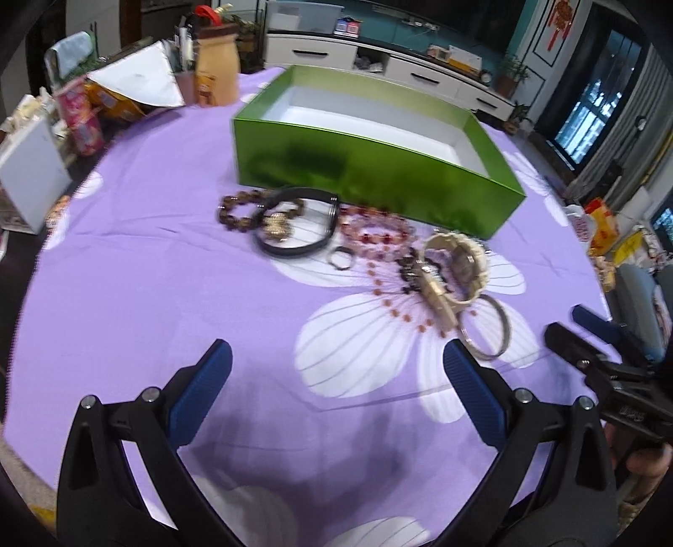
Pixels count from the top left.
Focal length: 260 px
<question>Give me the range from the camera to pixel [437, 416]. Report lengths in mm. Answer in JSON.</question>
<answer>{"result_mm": 151}</answer>
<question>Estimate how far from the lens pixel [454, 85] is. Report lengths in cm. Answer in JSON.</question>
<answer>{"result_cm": 146.4}</answer>
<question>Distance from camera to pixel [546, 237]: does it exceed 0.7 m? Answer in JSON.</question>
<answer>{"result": false}</answer>
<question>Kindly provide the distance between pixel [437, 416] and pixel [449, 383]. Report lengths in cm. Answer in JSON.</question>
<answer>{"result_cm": 2.7}</answer>
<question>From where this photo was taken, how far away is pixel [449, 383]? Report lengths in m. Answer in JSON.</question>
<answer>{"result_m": 0.166}</answer>
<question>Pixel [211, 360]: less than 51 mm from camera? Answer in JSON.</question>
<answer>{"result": false}</answer>
